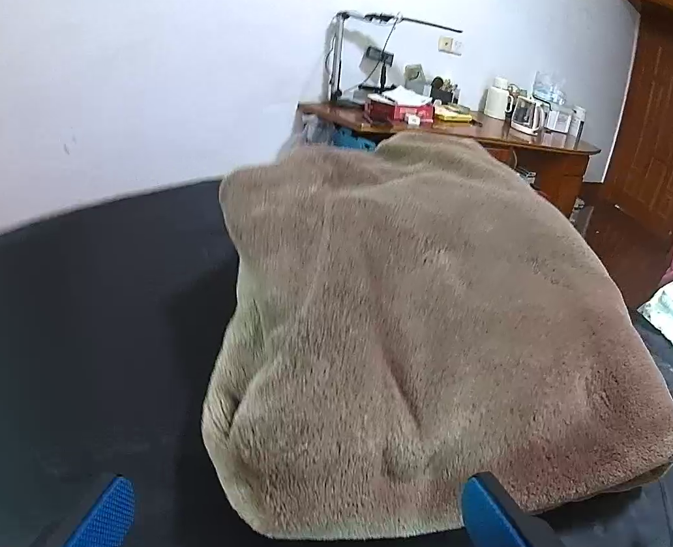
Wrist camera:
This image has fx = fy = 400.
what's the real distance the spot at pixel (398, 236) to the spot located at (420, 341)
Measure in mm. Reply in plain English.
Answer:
Estimated: 69 mm.
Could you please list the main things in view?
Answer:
Fuzzy blanket, black surface, wooden desk with clutter, desk lamp, white wall, wooden door, blue-padded gripper fingers
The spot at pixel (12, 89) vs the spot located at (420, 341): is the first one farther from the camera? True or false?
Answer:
True
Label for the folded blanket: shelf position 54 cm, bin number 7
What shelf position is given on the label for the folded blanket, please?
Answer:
54 cm
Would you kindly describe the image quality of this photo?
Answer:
The photo is reasonably bright, but it looks somewhat soft and grainy, with little fine detail in the background.
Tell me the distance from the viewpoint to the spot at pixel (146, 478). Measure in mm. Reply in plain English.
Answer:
Approximately 180 mm.
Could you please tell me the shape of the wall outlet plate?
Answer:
Roughly rectangular
